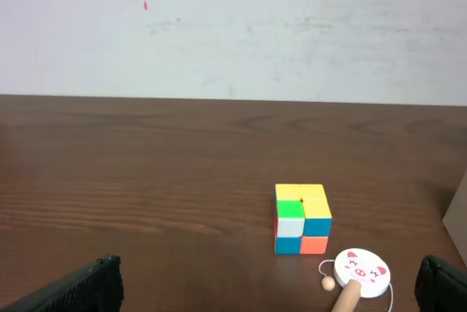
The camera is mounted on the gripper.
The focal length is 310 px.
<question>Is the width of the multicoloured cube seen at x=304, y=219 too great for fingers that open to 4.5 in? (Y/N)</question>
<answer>N</answer>
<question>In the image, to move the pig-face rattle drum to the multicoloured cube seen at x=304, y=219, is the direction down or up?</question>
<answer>Up</answer>
